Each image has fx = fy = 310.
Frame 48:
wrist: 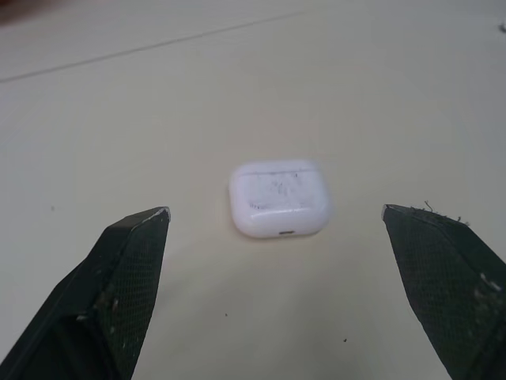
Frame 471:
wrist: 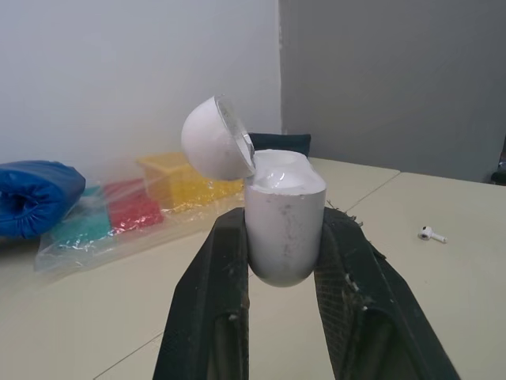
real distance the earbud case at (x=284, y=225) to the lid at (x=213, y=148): 0.024 m.
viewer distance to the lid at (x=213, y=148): 0.071 m.
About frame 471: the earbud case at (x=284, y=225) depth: 0.074 m.
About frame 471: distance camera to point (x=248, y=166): 0.075 m.
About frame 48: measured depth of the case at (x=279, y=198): 0.154 m.
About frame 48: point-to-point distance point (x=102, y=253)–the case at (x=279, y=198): 0.099 m.
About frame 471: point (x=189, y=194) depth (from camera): 0.499 m.
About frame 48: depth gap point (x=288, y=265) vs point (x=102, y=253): 0.085 m.
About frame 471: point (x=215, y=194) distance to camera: 0.519 m.
